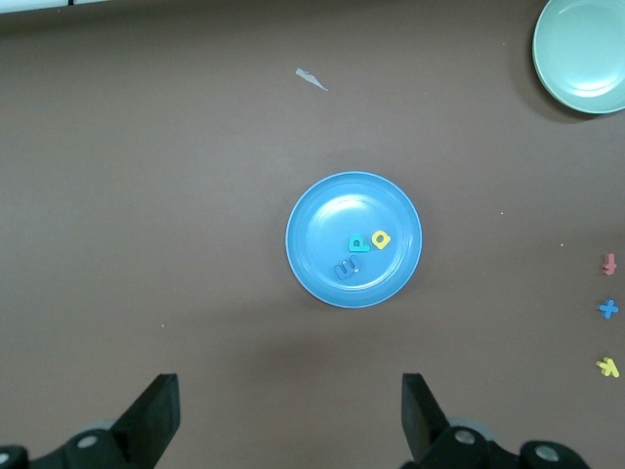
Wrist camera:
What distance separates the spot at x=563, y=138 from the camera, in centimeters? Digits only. 57.2
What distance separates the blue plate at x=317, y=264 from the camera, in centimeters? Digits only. 56.1
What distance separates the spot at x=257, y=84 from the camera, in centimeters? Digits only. 55.4
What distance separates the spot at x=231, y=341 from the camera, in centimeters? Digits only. 57.2
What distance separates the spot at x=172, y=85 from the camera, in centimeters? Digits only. 55.0
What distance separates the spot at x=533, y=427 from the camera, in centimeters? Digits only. 59.3
